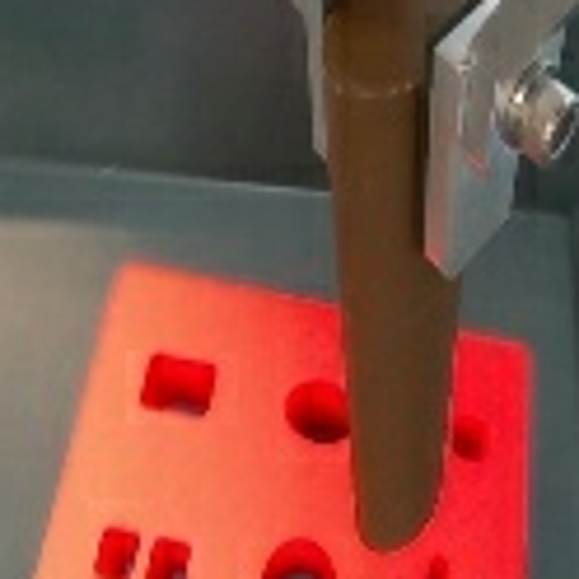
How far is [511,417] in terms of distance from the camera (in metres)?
0.374

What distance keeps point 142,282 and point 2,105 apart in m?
0.149

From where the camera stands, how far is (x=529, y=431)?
1.390ft

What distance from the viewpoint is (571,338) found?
1.465 feet

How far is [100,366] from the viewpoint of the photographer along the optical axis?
0.391 metres

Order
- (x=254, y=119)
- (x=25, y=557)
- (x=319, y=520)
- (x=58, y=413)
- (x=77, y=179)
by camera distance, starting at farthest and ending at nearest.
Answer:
(x=77, y=179) → (x=254, y=119) → (x=58, y=413) → (x=25, y=557) → (x=319, y=520)

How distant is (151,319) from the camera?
0.401 meters

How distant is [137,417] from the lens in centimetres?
38.0

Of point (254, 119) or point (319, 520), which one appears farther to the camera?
point (254, 119)

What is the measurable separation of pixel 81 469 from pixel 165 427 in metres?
0.043

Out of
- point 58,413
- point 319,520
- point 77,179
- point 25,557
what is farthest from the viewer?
point 77,179

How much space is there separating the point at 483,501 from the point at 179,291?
0.599 ft

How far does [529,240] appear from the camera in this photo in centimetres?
47.4

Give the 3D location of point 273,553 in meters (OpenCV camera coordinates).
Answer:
(-0.007, 0.096, 0.353)

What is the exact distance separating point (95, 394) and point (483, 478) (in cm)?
20.1

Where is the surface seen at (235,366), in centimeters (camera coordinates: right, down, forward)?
(-2.7, 3.1, 39.0)

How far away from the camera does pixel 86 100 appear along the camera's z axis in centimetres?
47.3

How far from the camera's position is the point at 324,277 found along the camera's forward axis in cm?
46.7

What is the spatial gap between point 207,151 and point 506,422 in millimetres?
232

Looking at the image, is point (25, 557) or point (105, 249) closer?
point (25, 557)

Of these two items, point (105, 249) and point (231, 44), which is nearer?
point (231, 44)

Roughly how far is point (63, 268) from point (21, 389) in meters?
0.064

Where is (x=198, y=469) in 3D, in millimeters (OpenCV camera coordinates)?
(-44, 67, 369)
